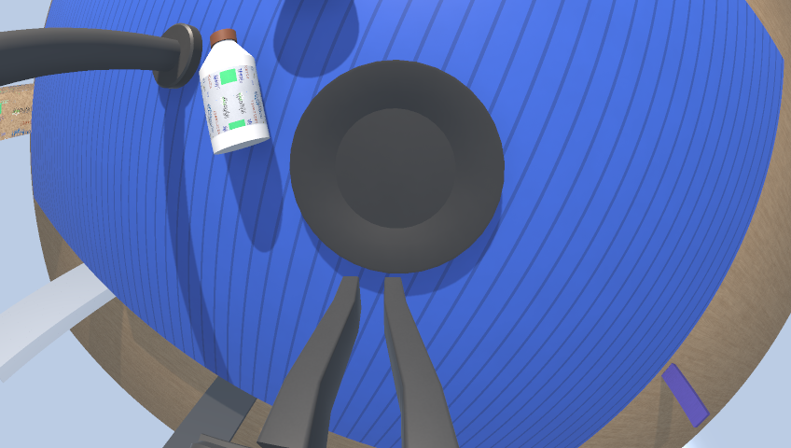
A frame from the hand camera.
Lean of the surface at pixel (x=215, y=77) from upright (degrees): 77
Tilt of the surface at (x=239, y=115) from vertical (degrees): 46
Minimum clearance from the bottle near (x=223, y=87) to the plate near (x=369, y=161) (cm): 3
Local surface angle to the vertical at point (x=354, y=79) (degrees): 73
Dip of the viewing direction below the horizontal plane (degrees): 70
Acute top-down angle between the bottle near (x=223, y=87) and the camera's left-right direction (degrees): 78
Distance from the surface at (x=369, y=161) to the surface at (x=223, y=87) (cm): 17
